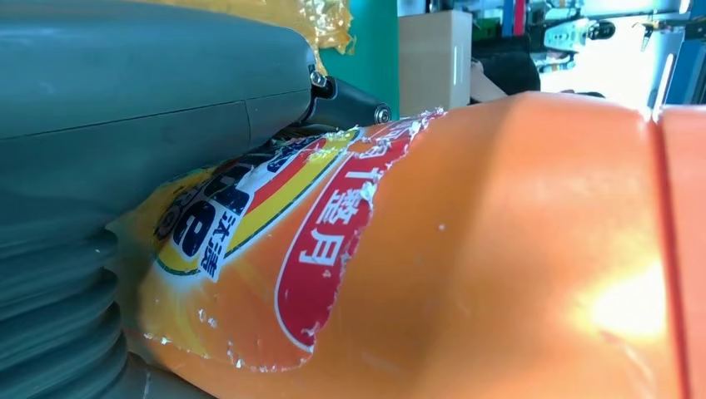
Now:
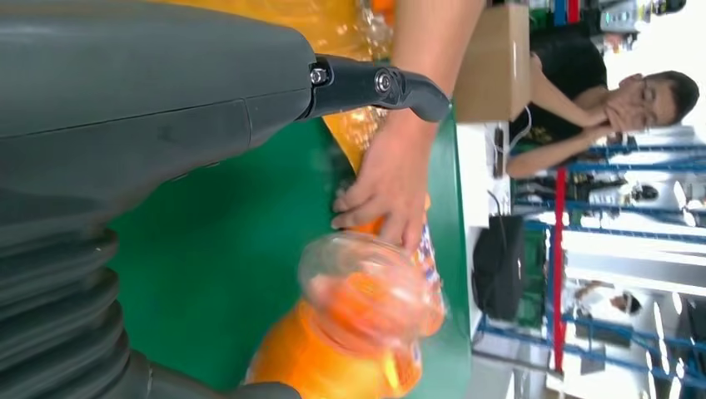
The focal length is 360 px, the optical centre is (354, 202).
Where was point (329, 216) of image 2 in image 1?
hidden
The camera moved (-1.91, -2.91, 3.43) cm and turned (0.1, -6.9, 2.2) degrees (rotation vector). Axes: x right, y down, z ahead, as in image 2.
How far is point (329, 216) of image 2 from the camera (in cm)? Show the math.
In image 1: hidden, so can't triangulate
Depth ≈ 42.9 cm
